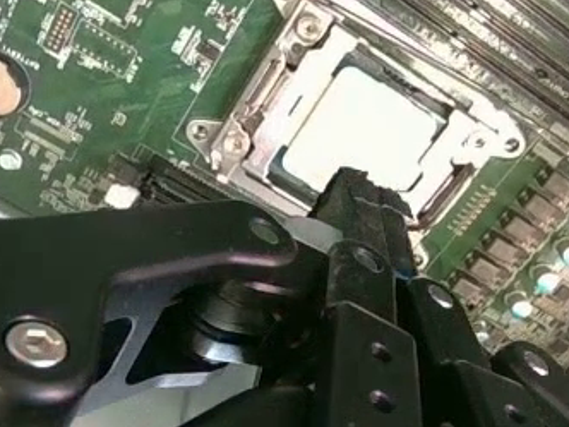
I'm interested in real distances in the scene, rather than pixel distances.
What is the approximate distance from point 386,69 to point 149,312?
0.153 meters

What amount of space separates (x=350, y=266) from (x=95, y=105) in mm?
152

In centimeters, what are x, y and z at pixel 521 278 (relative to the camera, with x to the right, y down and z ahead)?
(9.3, 2.6, 26.1)

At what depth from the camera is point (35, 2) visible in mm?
224

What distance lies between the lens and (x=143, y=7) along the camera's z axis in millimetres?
223

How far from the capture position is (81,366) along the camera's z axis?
6.9 cm

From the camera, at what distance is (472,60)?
22.5cm

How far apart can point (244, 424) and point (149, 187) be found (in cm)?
17.3

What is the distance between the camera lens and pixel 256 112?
230 millimetres

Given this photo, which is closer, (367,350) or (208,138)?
(367,350)

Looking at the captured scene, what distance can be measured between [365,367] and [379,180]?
0.156 meters

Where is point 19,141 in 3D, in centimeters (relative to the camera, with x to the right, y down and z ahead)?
(-9.3, -2.5, 24.5)

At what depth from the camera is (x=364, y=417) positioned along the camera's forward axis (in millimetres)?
76

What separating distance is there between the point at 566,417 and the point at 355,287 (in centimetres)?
3.8

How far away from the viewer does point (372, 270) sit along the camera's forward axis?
0.119 meters

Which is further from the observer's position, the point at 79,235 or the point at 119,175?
the point at 119,175

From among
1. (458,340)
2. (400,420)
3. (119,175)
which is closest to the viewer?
(400,420)

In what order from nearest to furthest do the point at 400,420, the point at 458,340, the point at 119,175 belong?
the point at 400,420
the point at 458,340
the point at 119,175

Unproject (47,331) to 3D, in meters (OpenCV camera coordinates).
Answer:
(-0.025, 0.012, 0.071)

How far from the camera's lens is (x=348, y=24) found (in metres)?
0.221

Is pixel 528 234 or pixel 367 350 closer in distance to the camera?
pixel 367 350

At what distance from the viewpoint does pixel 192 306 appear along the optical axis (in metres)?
0.106
